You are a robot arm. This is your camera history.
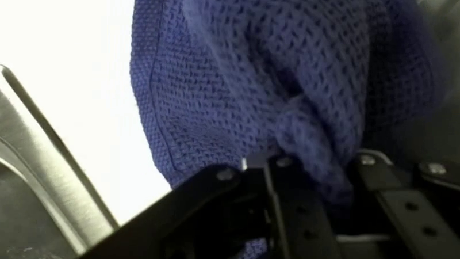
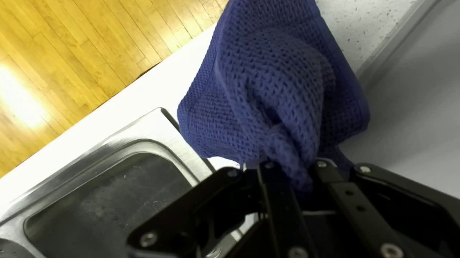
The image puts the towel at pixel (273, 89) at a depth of 5 in.
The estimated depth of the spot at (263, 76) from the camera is 5 in.
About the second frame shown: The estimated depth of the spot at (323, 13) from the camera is 11 in.
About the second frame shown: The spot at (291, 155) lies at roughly 5 in from the camera.
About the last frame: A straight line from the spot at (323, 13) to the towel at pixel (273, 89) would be 7 in long.
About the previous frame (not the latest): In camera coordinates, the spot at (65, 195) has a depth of 12 in.
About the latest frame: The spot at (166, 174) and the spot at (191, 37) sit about 31 in from each other.
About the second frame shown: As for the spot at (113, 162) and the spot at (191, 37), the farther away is the spot at (191, 37).
